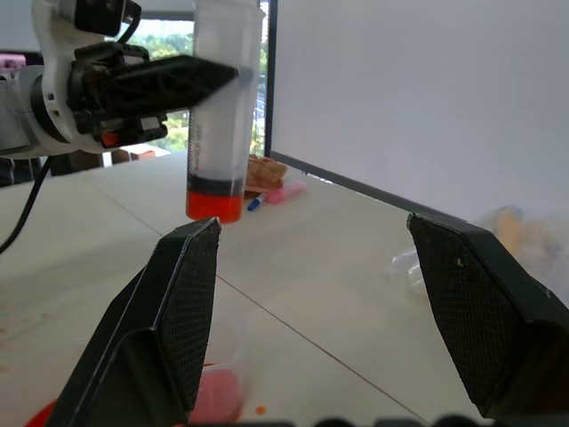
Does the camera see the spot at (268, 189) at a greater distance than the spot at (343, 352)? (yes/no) Yes.
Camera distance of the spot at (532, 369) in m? 0.060
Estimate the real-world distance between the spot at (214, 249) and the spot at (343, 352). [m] 0.311
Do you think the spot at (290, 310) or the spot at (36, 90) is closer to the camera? spot at (36, 90)
